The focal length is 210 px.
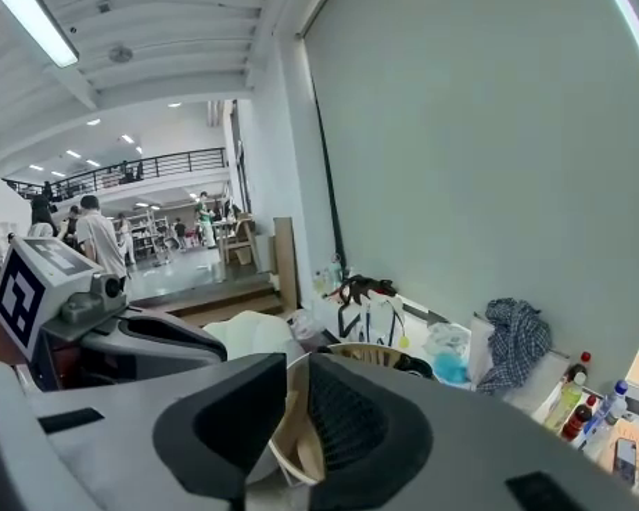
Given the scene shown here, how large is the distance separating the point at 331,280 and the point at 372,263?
400 mm

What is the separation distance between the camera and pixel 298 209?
1642 millimetres

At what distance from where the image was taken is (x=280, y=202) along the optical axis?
2.01m

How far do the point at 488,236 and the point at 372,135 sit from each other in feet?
2.60

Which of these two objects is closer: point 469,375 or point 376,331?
point 469,375

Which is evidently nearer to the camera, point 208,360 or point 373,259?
point 208,360

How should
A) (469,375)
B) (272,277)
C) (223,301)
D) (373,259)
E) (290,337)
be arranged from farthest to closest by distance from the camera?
(272,277) > (223,301) > (373,259) > (290,337) > (469,375)

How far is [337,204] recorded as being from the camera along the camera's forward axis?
62.71 inches

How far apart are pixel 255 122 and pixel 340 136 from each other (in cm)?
155.3

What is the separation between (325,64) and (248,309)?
7.621 ft

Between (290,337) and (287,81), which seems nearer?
(290,337)

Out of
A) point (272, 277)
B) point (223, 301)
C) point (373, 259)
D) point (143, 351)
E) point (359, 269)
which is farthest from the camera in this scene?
point (272, 277)

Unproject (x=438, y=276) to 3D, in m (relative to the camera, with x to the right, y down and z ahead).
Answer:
(0.544, 0.094, 0.902)

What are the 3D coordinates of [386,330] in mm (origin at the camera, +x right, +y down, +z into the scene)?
(336, 372, 1006)

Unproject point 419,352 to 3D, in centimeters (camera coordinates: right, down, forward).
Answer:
(45.9, 43.7, 87.2)

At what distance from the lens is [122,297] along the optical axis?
14.5cm

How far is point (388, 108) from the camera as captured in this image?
0.91 meters

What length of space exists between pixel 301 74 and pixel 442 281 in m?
1.80

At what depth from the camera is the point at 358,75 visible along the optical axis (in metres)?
1.01

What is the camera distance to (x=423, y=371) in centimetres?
47.2

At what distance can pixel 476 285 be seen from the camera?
732 mm

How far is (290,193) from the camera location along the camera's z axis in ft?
5.64

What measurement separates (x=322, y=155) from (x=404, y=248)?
3.214ft
